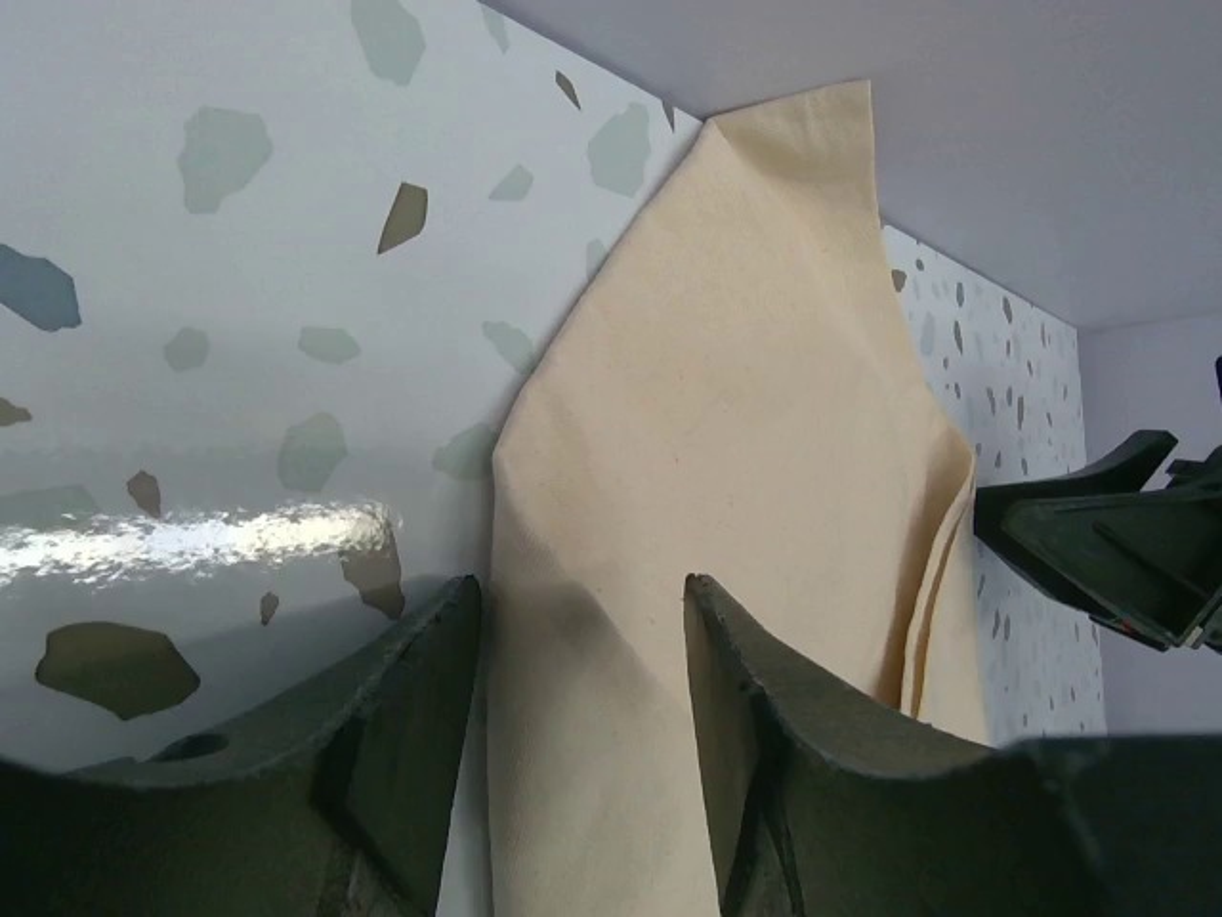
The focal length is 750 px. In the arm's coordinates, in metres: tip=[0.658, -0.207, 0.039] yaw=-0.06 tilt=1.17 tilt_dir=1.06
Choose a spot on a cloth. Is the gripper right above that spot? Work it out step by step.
Cloth: at (728, 415)
Where the gripper would land: (527, 586)
Error right in the image ~ 0.076 m
Error up in the image ~ 0.050 m
Image right, in the arm's axes = (cos(yaw), sin(yaw)) = (cos(-0.06), sin(-0.06)) = (0.998, -0.060)
Image up, in the arm's axes = (-sin(yaw), cos(yaw)) = (0.060, 0.998)
Move = error right * image right + error up * image up = 0.076 * (0.998, -0.060) + 0.050 * (0.060, 0.998) = (0.079, 0.045) m
Goal = tip + move = (0.658, -0.207) + (0.079, 0.045) = (0.737, -0.162) m
Distance to move = sqrt(0.079**2 + 0.045**2) = 0.091 m
Lined up (within 0.02 m)? 0.091 >= 0.02, so no
